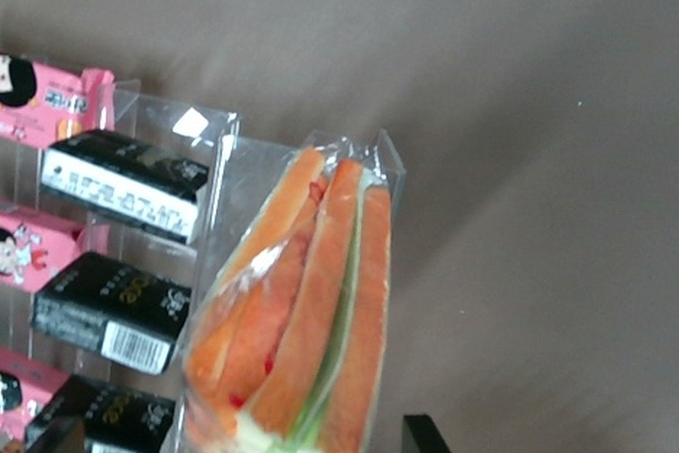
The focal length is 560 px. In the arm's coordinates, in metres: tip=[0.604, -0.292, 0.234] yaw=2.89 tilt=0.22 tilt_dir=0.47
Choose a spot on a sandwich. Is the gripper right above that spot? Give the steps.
Sandwich: at (298, 317)
Where the gripper would land: (248, 422)
Offset right in the image ≈ 0.013 m
Offset up in the image ≈ 0.028 m
Image right, in the arm's axes = (cos(yaw), sin(yaw)) = (cos(2.89), sin(2.89)) = (-0.969, 0.249)
Image up, in the arm's axes = (-sin(yaw), cos(yaw)) = (-0.249, -0.969)
Move = offset right * image right + offset up * image up = 0.013 * (-0.969, 0.249) + 0.028 * (-0.249, -0.969) = (-0.020, -0.024) m
Goal = tip + move = (0.604, -0.292) + (-0.020, -0.024) = (0.584, -0.316) m
Length of the move = sqrt((-0.020)^2 + (-0.024)^2) = 0.031 m
Lined up (within 0.02 m)? 0.031 >= 0.02, so no
